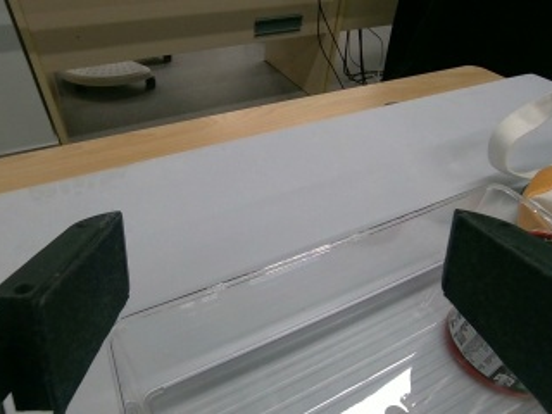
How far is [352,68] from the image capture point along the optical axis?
1887mm

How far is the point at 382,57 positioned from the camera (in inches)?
74.96

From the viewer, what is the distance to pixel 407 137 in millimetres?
450

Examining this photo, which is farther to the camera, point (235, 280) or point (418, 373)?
point (235, 280)

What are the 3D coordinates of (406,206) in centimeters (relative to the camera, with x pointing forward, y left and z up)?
(35.6, -11.9, 0.1)

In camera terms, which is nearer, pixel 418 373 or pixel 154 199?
pixel 418 373

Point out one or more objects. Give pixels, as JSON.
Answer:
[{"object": "tub", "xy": [482, 351]}]

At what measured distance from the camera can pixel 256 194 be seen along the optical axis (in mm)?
353

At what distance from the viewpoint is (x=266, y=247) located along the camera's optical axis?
0.997 ft

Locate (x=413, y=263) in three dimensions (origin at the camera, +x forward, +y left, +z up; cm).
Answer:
(30.3, -10.7, -4.4)

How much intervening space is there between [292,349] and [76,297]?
0.194 m

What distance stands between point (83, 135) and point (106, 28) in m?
0.484

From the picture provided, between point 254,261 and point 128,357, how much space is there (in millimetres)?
113

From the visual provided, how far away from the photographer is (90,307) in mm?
72

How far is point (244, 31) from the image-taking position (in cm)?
143.2

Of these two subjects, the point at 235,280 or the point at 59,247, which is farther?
the point at 235,280

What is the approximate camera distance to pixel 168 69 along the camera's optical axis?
1.988 metres

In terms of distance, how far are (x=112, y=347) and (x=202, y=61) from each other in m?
2.117
